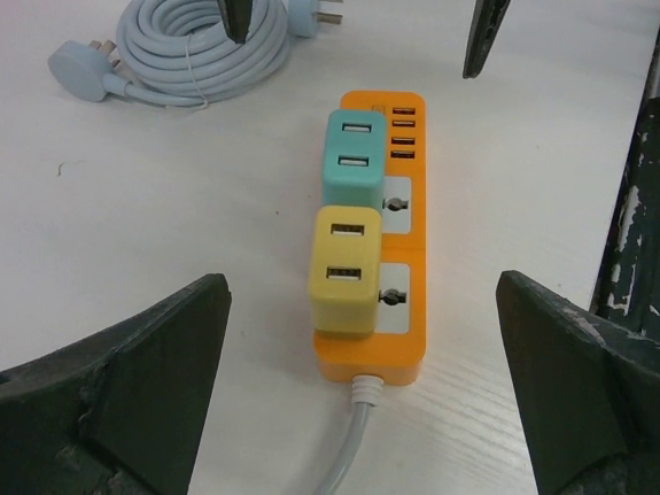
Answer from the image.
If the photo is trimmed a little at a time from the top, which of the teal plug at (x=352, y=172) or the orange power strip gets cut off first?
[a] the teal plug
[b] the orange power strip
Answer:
a
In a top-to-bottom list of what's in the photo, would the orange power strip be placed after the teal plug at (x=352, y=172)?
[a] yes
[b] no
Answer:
a
